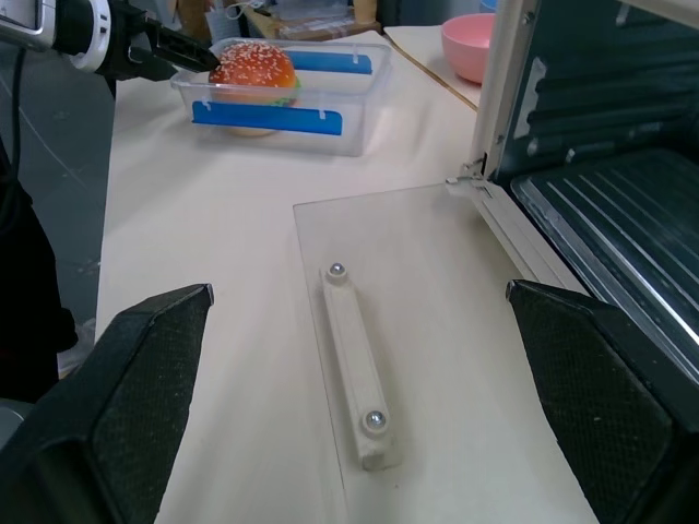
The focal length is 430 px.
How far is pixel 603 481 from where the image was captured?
0.222 ft

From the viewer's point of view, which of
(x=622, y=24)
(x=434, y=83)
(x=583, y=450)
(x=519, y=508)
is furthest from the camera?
(x=434, y=83)

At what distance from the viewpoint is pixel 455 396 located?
0.768 feet

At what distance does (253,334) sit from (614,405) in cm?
22.7

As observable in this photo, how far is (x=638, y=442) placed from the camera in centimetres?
6.1

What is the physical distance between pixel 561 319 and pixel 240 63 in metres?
0.416

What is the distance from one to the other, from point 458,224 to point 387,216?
0.056 metres

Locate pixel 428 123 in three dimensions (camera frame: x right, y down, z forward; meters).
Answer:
(0.090, -0.143, 0.458)

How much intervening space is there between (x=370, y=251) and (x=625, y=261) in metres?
0.161

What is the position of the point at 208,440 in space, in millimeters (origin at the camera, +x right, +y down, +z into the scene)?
(-70, 95, 223)

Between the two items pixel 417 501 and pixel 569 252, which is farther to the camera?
pixel 569 252

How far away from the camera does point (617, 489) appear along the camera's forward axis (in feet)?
0.212

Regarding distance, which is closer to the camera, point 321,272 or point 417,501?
point 417,501

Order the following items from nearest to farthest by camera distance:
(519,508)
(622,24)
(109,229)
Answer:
(519,508) → (622,24) → (109,229)

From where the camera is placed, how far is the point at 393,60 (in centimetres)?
58.3

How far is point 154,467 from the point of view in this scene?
2.73 inches

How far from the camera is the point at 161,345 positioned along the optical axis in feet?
0.243

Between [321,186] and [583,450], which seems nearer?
[583,450]

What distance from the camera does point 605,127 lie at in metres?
0.314

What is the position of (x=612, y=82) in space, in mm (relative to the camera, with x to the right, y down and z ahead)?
(181, -119, 289)

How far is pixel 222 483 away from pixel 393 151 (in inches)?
12.73

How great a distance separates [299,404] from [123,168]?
12.06 inches

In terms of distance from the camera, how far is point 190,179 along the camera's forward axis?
400 mm
